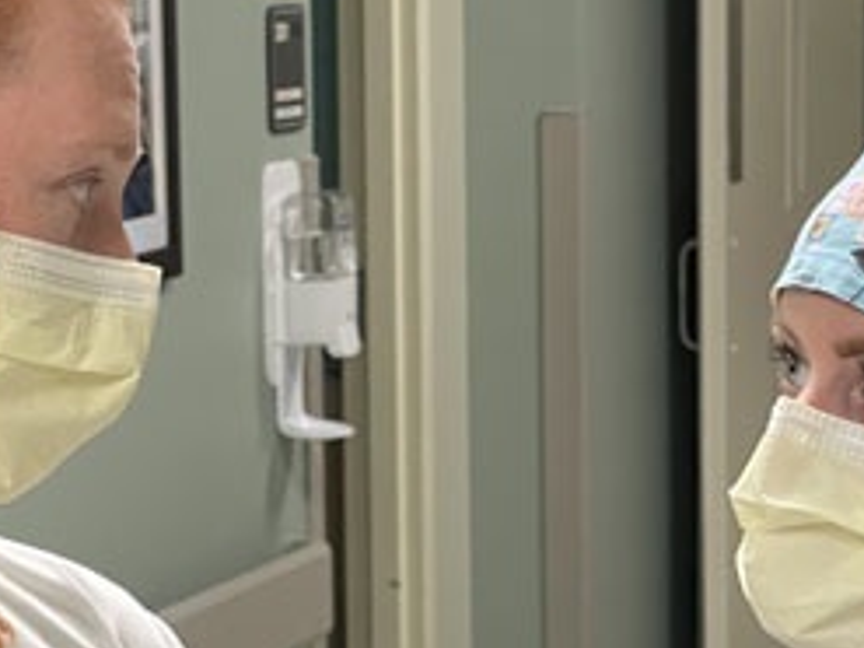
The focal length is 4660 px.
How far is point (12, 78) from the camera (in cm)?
169.0
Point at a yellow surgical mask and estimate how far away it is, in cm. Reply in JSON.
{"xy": [1, 369], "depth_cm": 175.4}
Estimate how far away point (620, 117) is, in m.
5.632
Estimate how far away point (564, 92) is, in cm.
540.3
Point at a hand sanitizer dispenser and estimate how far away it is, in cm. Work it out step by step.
Pixel: (306, 288)
Edge pixels: (306, 162), (309, 439)
Size in the image = √((309 − 306)² + (439 − 162)²) = 277 px
Physical size ≈ 25.2 cm
Distance = focal length × physical size / size in the image = 4660 × 25.2 / 277 = 423.9 cm
